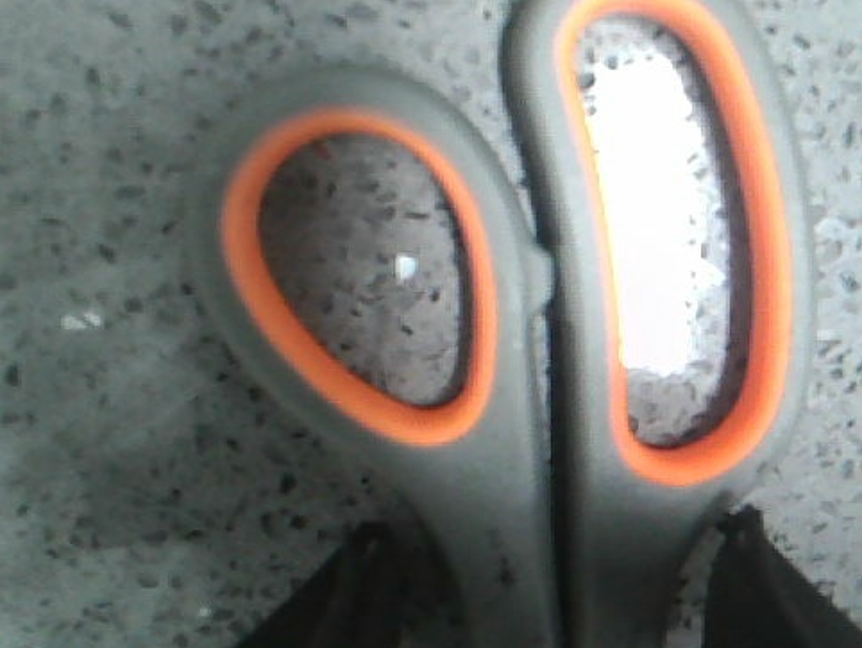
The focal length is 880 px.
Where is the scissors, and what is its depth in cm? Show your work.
Position in the image: (566, 552)
Opposite edges: (387, 475), (801, 210)
Apparent size = sqrt((801 - 387)^2 + (475 - 210)^2) = 492 px
Physical size ≈ 6.5 cm
Distance from the camera = focal length * physical size / apparent size = 880 * 6.5 / 492 = 11.6 cm
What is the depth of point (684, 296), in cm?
12.5
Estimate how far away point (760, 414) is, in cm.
12.1
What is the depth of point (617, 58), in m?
0.12
